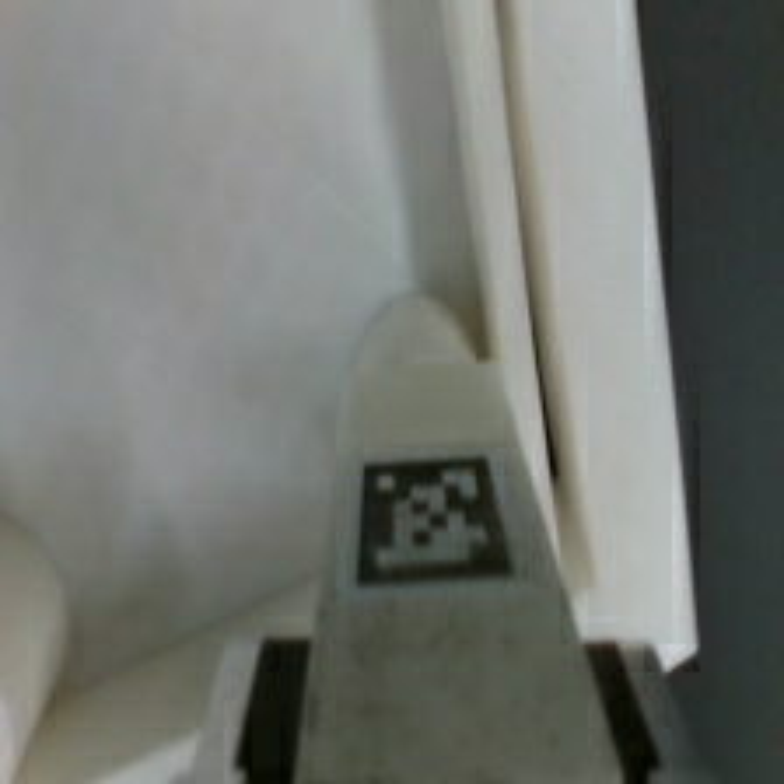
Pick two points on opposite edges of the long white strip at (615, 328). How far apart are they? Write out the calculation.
Physical size ≈ 2.2 cm
Endpoints: (547, 336), (662, 324)
Apparent size = √((662 − 547)² + (336 − 324)²) = 116 px
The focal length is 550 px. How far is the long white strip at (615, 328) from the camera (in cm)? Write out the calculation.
Distance = focal length × physical size / apparent size = 550 × 2.2 / 116 = 10.4 cm
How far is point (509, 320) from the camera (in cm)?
11.0
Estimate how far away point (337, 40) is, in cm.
12.0
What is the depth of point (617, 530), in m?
0.117
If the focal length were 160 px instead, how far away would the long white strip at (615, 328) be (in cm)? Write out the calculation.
Distance = focal length × physical size / apparent size = 160 × 2.2 / 116 = 3.0 cm
